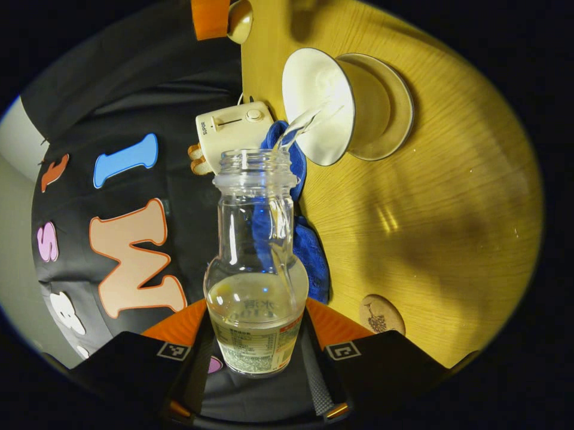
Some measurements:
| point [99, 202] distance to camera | 15 inches. |
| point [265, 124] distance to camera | 12 inches. |
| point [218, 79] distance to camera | 16 inches. |
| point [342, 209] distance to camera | 8 inches. |
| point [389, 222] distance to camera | 6 inches. |
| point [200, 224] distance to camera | 19 inches. |
